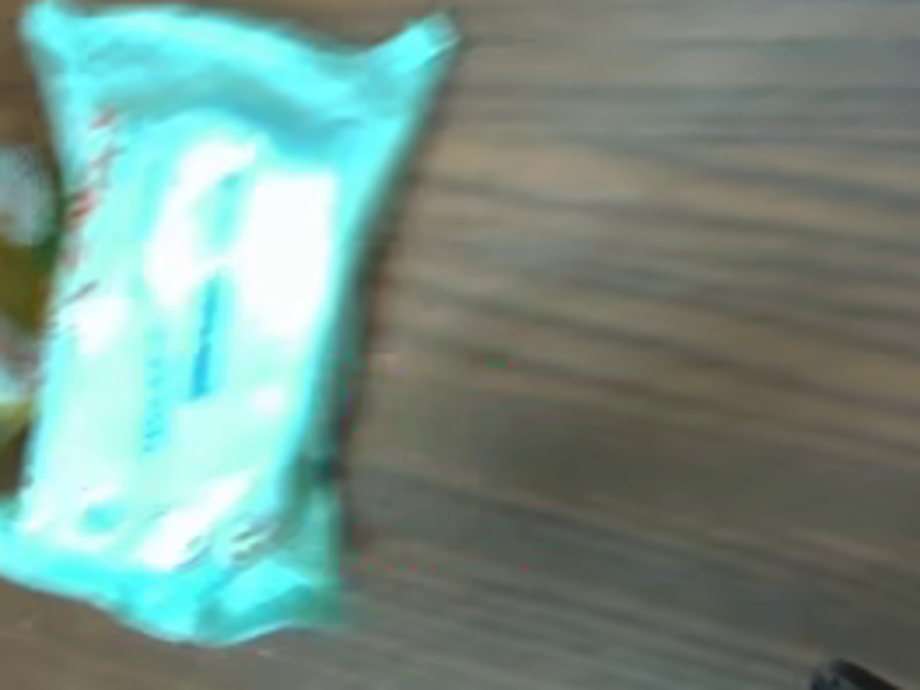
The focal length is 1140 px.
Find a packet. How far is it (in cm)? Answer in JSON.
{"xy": [236, 124], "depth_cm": 20.8}
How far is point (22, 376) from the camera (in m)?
0.218
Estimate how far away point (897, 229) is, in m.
0.200
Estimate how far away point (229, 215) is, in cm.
20.7
